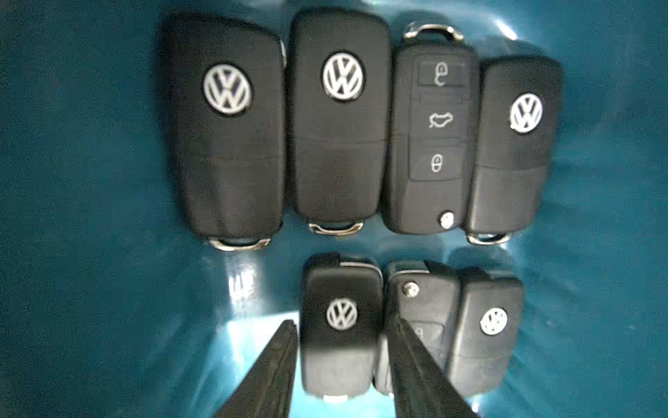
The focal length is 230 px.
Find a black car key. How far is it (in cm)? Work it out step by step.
Pixel: (223, 57)
Edge pixels: (169, 132), (284, 131)
Size in the image = sqrt((284 - 169)**2 + (132 - 131)**2) = 115 px
True size ~ 3.5 cm
Depth = focal length * true size / size in the image = 230 * 3.5 / 115 = 7.0 cm
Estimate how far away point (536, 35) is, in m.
0.091
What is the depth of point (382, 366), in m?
0.101
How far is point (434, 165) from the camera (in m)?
0.084
